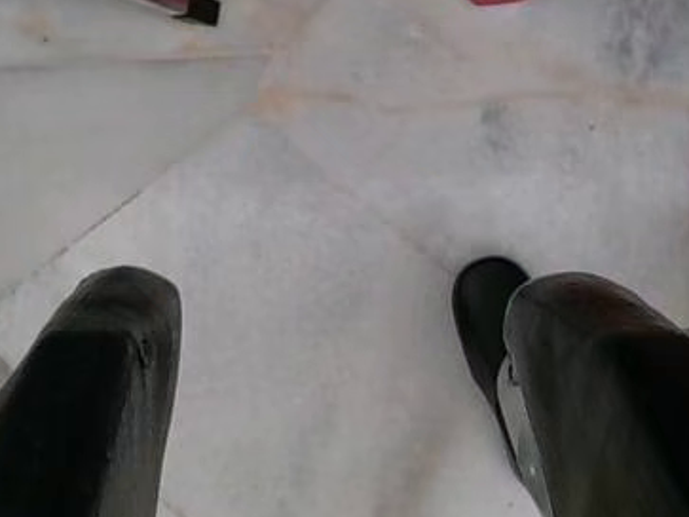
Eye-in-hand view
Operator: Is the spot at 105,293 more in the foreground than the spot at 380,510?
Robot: yes
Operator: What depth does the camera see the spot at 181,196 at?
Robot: 66.3 cm
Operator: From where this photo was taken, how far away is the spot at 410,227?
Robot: 64.6 cm
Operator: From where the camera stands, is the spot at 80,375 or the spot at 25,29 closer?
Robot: the spot at 80,375
